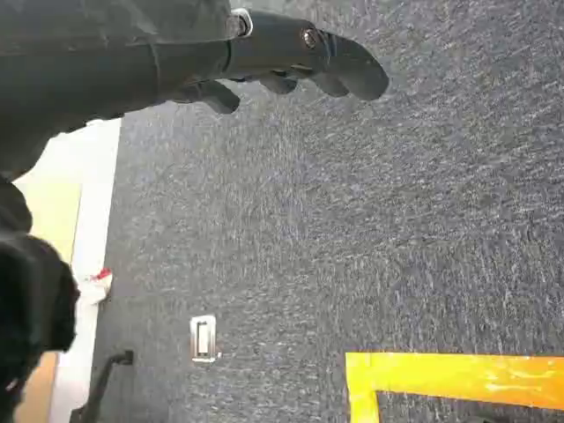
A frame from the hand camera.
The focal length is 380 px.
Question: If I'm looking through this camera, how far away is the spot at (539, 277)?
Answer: about 17.5 in

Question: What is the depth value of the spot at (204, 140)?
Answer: about 46.6 in

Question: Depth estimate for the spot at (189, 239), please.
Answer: about 45.4 in

